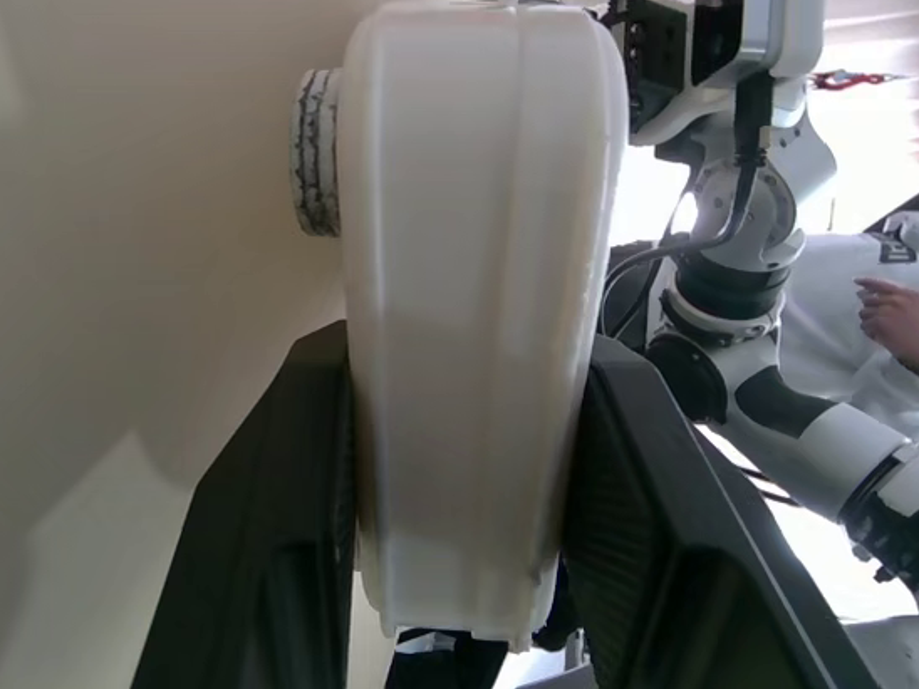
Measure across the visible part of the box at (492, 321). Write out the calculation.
Physical size ≈ 2.4 cm
Opposite edges: (347, 321), (596, 321)
Size in pixels = 596 - 347 = 249 px
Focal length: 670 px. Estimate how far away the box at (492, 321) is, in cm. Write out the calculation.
Distance = focal length × physical size / size in pixels = 670 × 2.4 / 249 = 6.5 cm
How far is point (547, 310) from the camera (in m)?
0.06
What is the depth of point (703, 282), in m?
0.35
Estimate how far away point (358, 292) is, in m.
0.07
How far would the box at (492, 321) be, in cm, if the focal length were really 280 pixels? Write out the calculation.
Distance = focal length × physical size / size in pixels = 280 × 2.4 / 249 = 2.7 cm
